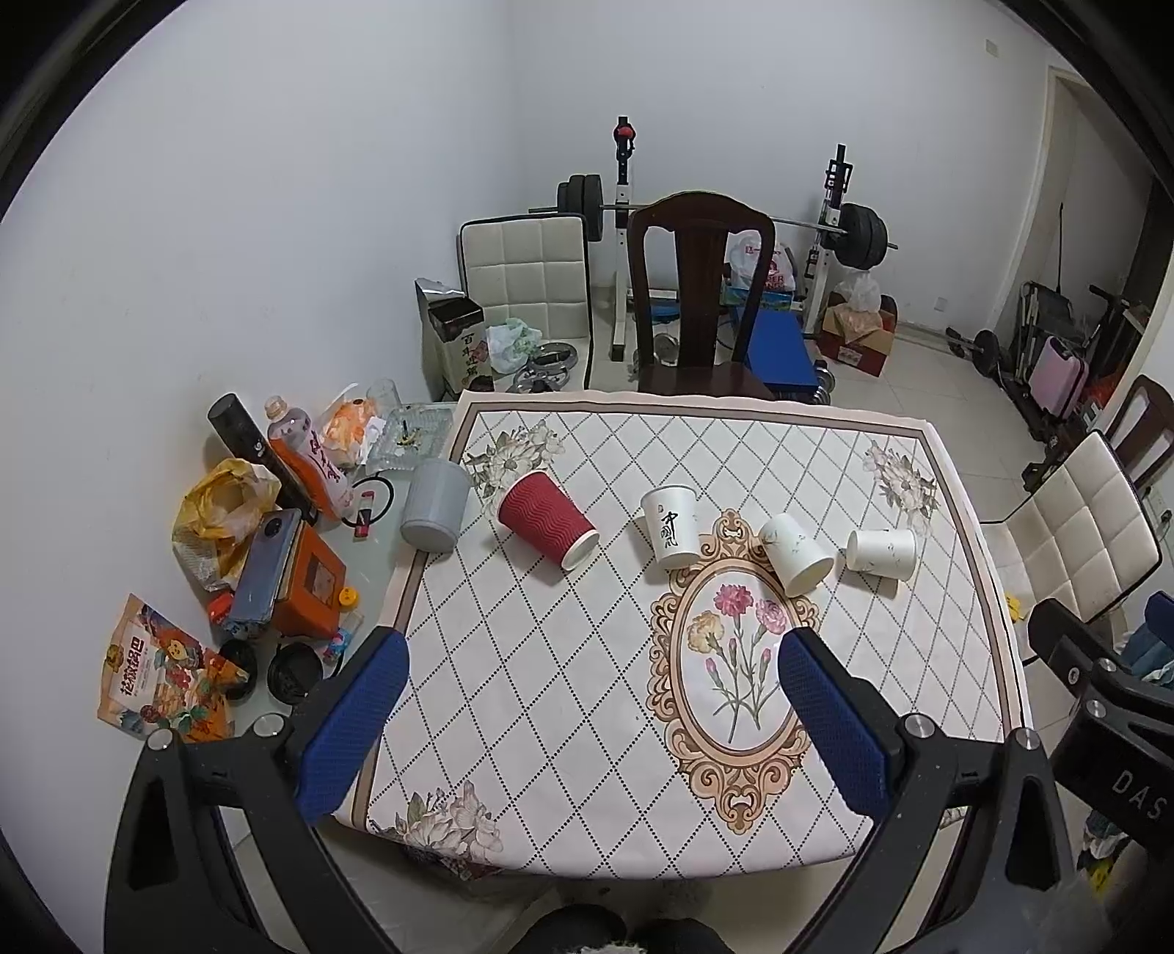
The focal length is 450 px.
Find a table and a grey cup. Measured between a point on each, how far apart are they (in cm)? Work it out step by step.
Table: at (558, 734), depth ≈ 43.9 cm
Grey cup: at (437, 505), depth ≈ 54.9 cm
Difference across the image ≈ 29.3 cm
Depth difference = 54.9 − 43.9 = 11.0 cm
Distance = √(difference across the image² + depth difference²) = √(29.3² + 11.0²) = 31.3 cm
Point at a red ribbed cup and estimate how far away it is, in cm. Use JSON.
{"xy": [547, 519], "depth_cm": 53.2}
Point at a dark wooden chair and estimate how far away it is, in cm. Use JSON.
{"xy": [698, 293], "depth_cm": 117.9}
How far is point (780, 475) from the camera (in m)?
0.64
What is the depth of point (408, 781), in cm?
40.3
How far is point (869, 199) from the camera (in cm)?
164.9
